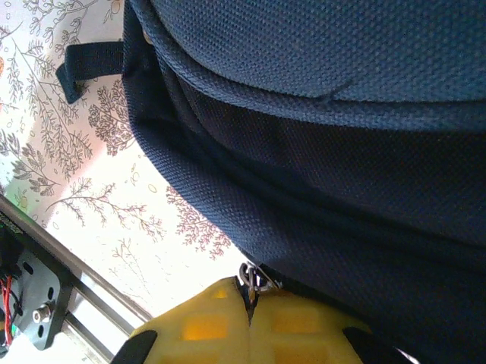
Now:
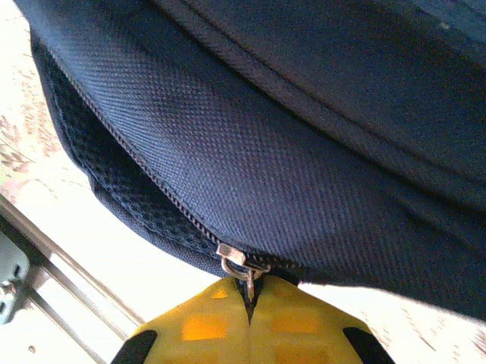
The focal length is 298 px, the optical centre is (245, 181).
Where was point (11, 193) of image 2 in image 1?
[41, 217]
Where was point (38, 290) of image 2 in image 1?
[74, 312]
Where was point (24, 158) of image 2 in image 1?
[49, 182]
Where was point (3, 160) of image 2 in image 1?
[32, 186]
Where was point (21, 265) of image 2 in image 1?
[54, 286]
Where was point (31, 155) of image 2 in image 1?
[54, 177]
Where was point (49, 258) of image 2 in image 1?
[80, 279]
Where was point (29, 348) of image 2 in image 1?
out of view
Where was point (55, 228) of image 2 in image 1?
[82, 247]
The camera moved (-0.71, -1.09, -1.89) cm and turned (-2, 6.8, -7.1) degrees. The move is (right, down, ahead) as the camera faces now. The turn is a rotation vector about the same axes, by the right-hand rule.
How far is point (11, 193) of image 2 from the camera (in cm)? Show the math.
Match in image 1: (41, 217)
Lens distortion: small
Corrected for the turn = (41, 217) rotated by (2, -6.8, 7.1) degrees = (-18, 179)
Shift in x = -18 - 11 = -29 px
Pixels from centre = -18 - 245 = -263 px
Depth = (focal length * move right - pixels from centre * move ahead) / shift = (298 * (-0.71) - (-263) * (-1.89)) / (-29) = (-211.58 - 497.07) / (-29) = -708.65 / (-29) = 24.4 cm
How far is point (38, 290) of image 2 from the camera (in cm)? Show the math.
Match in image 1: (74, 312)
Lens distortion: small
Corrected for the turn = (74, 312) rotated by (2, -6.8, 7.1) degrees = (10, 284)
Shift in x = 10 - 38 = -28 px
Pixels from centre = 10 - 245 = -235 px
Depth = (focal length * move right - pixels from centre * move ahead) / shift = (298 * (-0.71) - (-235) * (-1.89)) / (-28) = (-211.58 - 444.15) / (-28) = -655.73 / (-28) = 23.4 cm
